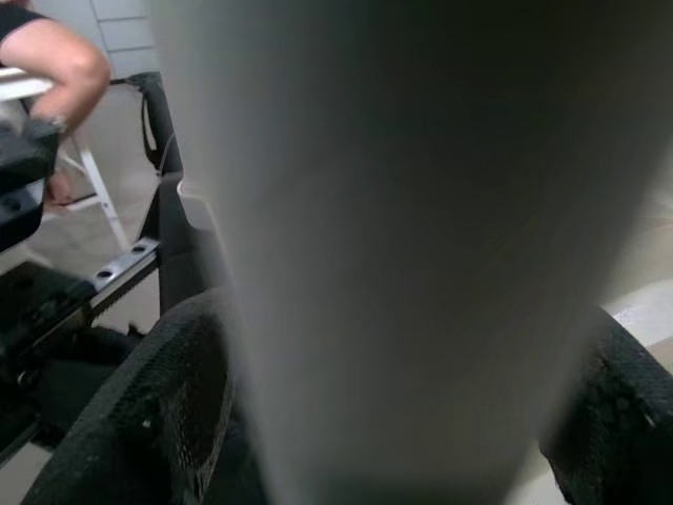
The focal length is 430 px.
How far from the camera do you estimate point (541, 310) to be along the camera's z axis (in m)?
0.064

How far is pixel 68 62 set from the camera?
90.0 centimetres

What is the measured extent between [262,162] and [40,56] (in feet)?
3.606

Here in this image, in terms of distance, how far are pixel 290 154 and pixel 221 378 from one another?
42 mm

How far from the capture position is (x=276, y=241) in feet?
0.219

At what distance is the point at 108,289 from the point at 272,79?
13.1cm

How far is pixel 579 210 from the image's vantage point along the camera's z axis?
0.197 feet

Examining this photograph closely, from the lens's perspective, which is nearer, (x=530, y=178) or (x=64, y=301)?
(x=530, y=178)

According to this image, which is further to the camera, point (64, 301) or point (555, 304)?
point (64, 301)

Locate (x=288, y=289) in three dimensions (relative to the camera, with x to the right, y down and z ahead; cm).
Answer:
(-0.8, 0.7, 6.8)

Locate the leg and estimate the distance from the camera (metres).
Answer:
(411, 242), 0.060 metres

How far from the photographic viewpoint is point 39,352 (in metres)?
0.139

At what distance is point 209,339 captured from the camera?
0.074 meters

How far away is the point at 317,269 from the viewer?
0.066 metres

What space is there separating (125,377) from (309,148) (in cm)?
4.5

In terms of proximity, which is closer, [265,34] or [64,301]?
[265,34]

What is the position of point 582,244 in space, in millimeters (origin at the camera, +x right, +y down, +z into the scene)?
(36, 0, 62)

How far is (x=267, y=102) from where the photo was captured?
0.068 meters
